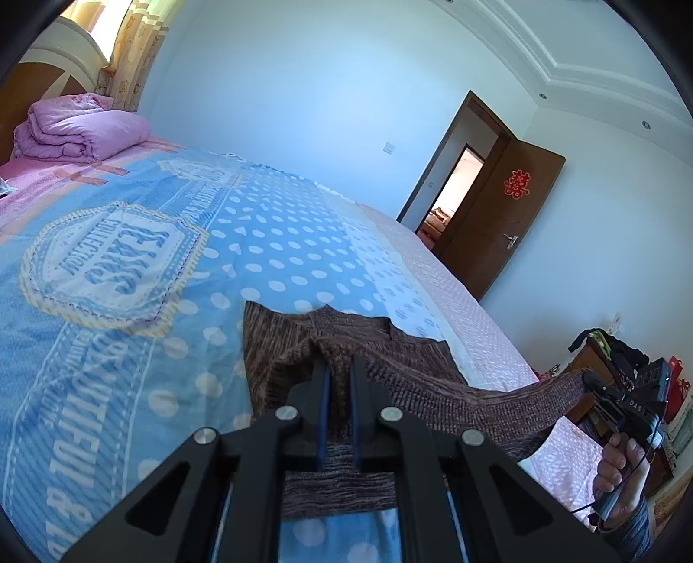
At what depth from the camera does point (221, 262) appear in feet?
1.351

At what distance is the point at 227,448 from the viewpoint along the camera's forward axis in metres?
0.065

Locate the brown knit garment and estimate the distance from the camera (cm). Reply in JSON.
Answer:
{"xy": [403, 347], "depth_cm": 43.4}

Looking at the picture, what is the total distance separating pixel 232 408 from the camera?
0.757 feet

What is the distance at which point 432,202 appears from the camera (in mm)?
4116

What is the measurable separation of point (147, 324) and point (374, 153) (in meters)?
2.274

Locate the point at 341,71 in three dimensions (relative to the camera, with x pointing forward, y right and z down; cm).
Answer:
(155.9, 2.2, -179.6)

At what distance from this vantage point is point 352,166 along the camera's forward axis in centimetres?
209.4

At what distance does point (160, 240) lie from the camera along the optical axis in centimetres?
36.6

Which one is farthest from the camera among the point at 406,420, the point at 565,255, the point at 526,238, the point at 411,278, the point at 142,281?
the point at 526,238

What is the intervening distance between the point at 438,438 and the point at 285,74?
2.302 metres

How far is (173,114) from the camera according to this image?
142.6 cm

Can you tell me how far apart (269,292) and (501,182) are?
2.825 m

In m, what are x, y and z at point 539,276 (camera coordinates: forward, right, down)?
(1.852, 1.773, -0.170)

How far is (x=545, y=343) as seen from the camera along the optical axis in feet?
5.579

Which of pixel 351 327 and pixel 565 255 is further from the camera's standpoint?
pixel 565 255

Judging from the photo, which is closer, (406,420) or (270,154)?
(406,420)

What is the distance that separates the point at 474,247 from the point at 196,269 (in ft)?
8.999
